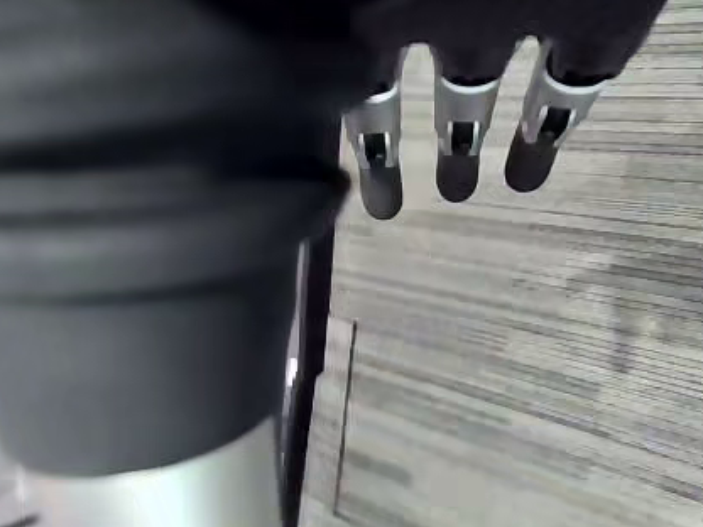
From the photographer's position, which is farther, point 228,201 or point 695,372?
point 695,372

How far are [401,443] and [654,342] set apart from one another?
363mm

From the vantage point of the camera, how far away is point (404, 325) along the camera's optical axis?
2.343ft

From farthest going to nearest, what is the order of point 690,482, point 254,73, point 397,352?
point 397,352 → point 690,482 → point 254,73

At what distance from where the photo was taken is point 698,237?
50.8 centimetres

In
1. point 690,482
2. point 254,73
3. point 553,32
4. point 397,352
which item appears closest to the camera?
point 254,73

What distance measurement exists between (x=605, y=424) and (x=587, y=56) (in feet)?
1.880

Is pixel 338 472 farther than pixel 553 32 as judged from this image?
Yes

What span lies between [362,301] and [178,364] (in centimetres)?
70.3

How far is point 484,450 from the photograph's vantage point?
2.101 ft

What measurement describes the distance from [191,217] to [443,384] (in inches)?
26.10

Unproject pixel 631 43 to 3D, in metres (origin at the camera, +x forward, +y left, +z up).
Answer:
(0.085, -0.046, 0.037)

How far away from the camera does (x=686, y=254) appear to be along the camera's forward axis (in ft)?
1.686

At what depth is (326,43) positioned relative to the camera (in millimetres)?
52

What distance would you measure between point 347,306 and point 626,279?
0.388m

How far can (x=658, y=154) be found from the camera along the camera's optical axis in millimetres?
533

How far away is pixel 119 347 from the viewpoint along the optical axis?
54 millimetres

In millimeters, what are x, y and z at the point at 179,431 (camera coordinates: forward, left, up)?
(59, 20, -19)

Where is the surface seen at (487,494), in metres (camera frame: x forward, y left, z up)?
(0.635, -0.178, -0.302)

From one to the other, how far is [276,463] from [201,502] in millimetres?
13

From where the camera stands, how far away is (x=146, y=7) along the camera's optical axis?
43mm

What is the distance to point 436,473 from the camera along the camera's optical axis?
2.228ft

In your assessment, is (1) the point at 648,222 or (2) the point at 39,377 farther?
(1) the point at 648,222
